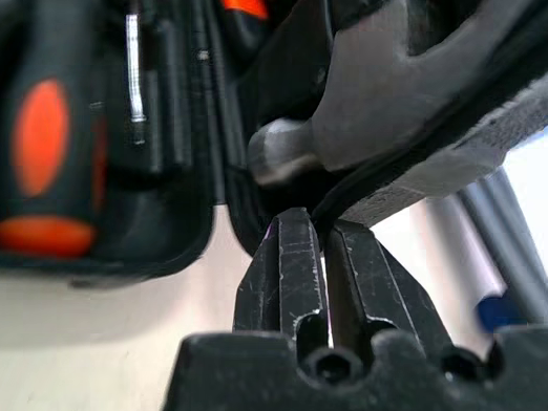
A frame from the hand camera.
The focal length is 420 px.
depth from camera for the surface at (324, 70)
(Unit: cm) Number only.
Answer: 10.2
How far back from the lens is the surface at (321, 295)? (Unit: cm) Number only.
Answer: 6.9
I want to know how far the surface at (7, 3) is from the camera. (Unit: cm) Number only.
Answer: 12.9
The surface at (321, 212) or the surface at (372, 325): which one is nearer the camera?
Answer: surface at (372, 325)
